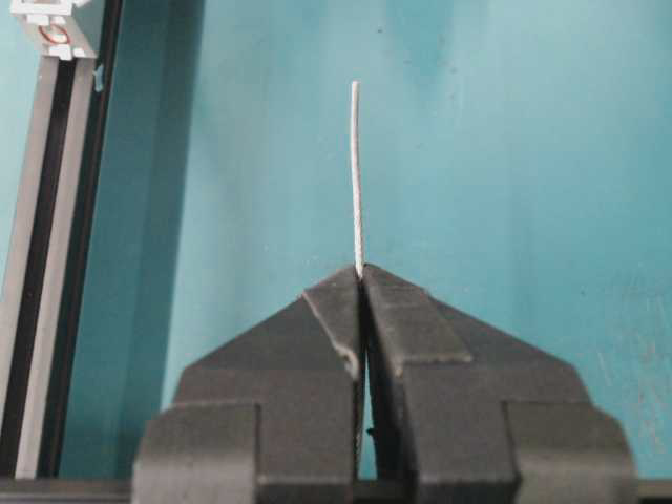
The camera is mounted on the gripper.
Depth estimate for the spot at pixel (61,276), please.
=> About 22.1 centimeters
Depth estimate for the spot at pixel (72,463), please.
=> About 24.5 centimeters
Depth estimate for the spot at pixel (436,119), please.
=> About 27.9 centimeters
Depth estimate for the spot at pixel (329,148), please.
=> About 27.4 centimeters
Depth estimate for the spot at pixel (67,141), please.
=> About 23.2 centimeters
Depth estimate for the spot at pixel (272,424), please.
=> About 7.3 centimeters
